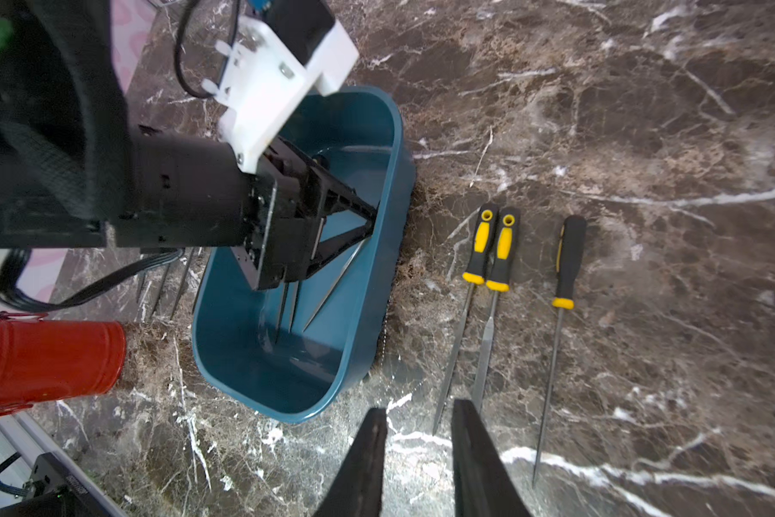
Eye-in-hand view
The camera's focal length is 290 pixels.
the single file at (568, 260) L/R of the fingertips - right
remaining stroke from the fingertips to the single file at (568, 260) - 12 cm
